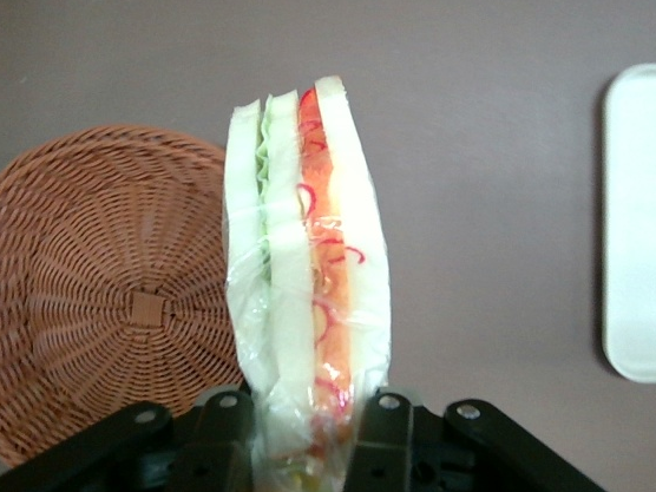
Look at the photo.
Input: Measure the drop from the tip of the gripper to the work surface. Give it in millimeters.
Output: ~230 millimetres
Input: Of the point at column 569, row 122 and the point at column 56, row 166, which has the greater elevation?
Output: the point at column 56, row 166
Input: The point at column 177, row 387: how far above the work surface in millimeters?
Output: ~15 millimetres
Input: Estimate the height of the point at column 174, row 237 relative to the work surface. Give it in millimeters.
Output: ~19 millimetres
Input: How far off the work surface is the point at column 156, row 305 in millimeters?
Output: ~19 millimetres
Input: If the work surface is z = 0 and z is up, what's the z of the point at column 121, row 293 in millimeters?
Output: ~19 millimetres
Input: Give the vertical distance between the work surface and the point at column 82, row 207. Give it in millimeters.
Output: ~15 millimetres
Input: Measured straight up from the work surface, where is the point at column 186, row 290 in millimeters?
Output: ~18 millimetres
